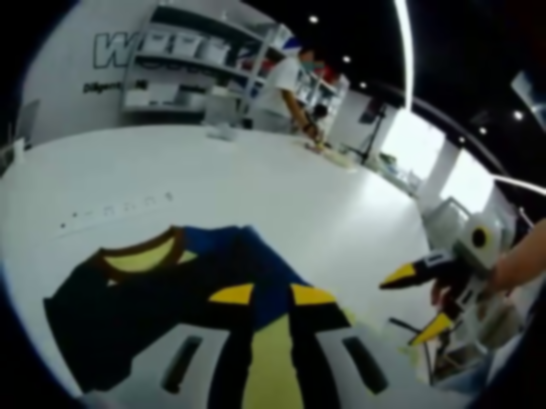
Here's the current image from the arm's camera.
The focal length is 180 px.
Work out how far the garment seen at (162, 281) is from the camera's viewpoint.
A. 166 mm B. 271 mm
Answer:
A
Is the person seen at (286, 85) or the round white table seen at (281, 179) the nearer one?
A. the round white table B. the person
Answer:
A
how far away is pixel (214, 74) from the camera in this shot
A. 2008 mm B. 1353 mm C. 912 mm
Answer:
A
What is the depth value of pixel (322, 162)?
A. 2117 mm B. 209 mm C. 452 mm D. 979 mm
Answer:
D
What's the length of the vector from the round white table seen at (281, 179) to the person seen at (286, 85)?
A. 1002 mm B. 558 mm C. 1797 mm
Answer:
A
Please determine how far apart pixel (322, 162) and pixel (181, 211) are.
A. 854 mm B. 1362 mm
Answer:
A
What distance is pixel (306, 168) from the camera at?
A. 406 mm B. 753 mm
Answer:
B
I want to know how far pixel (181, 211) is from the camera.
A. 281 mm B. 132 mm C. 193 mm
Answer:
A
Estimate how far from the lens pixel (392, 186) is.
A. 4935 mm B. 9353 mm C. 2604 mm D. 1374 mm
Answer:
D
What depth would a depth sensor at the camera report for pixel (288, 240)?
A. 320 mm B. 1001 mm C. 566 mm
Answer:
A
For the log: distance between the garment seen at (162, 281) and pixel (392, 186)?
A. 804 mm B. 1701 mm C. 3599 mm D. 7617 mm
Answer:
B
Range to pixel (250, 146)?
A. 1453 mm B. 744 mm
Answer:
B
